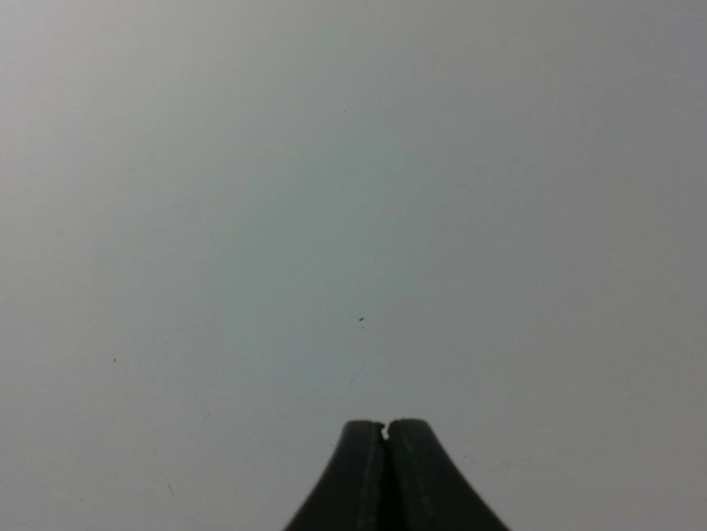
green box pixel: not in view
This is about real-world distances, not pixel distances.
direct distance the spot at pixel (x=265, y=471)–the spot at pixel (x=413, y=409): 15.9 centimetres
spatial distance the spot at pixel (x=335, y=204) to the spot at pixel (x=340, y=113): 8.0 centimetres
measured distance the spot at pixel (x=465, y=255) to the plain pale grey wall at (x=348, y=186): 12.2 centimetres
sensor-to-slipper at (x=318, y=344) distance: no slipper visible
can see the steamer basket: no
